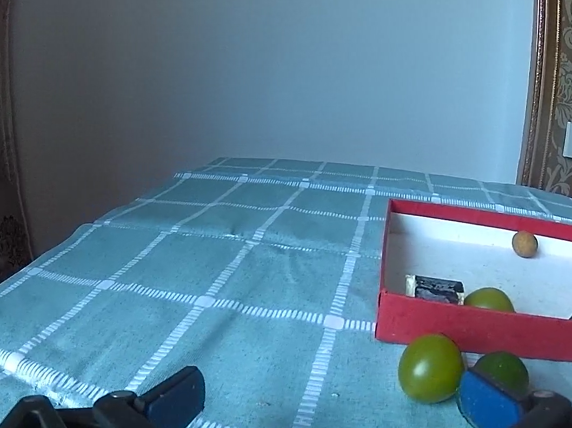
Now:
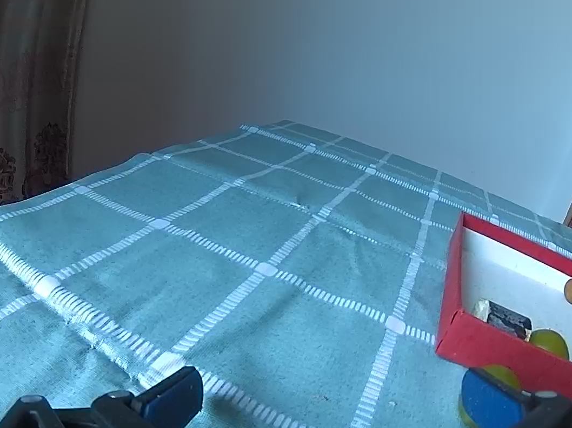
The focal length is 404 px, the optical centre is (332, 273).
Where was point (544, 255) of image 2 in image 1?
[483, 218]
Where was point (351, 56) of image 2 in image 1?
[268, 80]
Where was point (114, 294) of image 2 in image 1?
[72, 355]
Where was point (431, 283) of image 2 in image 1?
[370, 274]
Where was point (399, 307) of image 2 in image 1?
[336, 305]
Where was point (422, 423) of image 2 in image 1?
[368, 407]
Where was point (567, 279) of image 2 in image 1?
[513, 235]
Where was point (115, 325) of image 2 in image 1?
[75, 381]
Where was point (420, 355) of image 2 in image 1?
[361, 343]
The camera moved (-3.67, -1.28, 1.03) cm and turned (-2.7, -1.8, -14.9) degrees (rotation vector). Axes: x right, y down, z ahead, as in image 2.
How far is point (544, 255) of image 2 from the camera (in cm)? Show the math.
Match in image 1: (483, 218)
Lens distortion: too large to triangulate
Depth ≈ 35.8 cm
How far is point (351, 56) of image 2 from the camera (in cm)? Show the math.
Match in image 1: (268, 80)
Lens distortion: too large to triangulate
Depth ≈ 75.2 cm
